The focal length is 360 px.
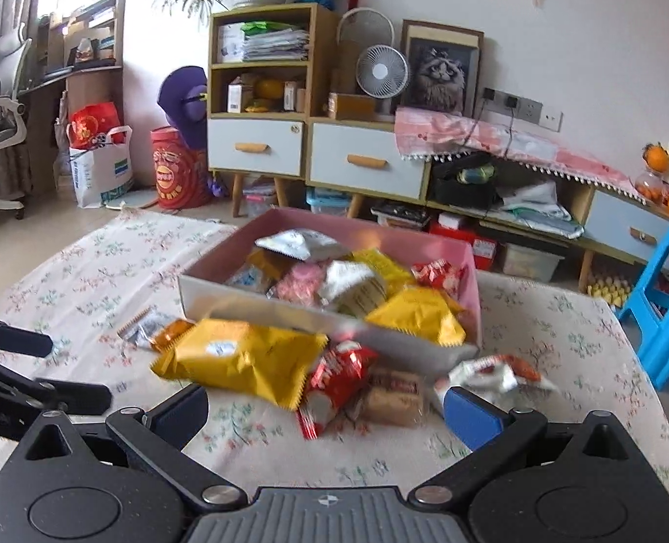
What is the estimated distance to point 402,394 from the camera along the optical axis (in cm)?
22.8

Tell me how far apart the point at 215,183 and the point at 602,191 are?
1366mm

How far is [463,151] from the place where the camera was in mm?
990

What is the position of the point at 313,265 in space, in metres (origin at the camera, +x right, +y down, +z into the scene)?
(-0.020, -0.006, 0.351)

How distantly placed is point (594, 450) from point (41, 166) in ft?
8.235

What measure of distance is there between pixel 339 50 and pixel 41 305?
1149 millimetres

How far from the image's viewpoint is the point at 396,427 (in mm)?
227

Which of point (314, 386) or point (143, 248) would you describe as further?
point (143, 248)

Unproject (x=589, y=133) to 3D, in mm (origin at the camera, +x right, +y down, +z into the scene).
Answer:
(941, -534, 1034)

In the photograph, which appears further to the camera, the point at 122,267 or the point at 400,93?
the point at 400,93

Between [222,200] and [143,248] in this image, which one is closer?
[143,248]

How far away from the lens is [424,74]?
1130 millimetres

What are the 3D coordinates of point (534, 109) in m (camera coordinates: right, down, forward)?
(0.722, -0.605, 1.079)

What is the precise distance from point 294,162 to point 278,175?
0.265 ft

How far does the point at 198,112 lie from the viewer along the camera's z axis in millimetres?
1207

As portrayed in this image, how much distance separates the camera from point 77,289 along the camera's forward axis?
346mm

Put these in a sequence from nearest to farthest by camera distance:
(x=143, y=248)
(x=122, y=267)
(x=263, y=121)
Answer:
1. (x=122, y=267)
2. (x=143, y=248)
3. (x=263, y=121)

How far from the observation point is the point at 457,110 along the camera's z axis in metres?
1.159

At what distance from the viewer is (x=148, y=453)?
0.206ft

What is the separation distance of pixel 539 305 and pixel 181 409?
0.410m

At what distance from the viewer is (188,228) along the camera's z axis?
49.7cm

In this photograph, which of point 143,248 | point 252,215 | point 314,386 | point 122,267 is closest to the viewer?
point 314,386

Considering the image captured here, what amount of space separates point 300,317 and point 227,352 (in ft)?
0.208
